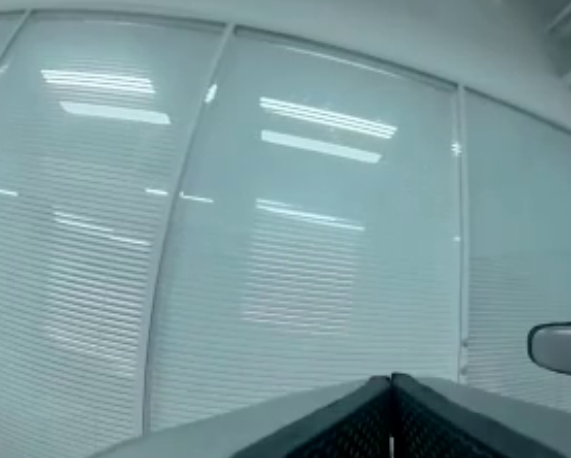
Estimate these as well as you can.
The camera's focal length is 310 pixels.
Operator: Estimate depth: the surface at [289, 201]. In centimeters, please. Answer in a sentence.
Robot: Relative to the camera, the surface at [289, 201] sits at a depth of 110 cm.
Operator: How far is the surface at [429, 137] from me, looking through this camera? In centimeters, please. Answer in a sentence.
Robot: In camera coordinates, the surface at [429, 137] has a depth of 119 cm.
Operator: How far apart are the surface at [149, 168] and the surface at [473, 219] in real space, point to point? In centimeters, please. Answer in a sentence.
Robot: The surface at [149, 168] and the surface at [473, 219] are 125 cm apart.
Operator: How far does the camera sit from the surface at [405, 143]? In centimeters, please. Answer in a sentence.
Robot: Along the camera's viewing axis, the surface at [405, 143] is 118 cm out.
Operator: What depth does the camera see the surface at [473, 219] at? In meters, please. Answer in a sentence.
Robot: The z-distance from the camera to the surface at [473, 219] is 1.11 m.
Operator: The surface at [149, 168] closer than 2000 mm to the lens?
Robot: Yep.
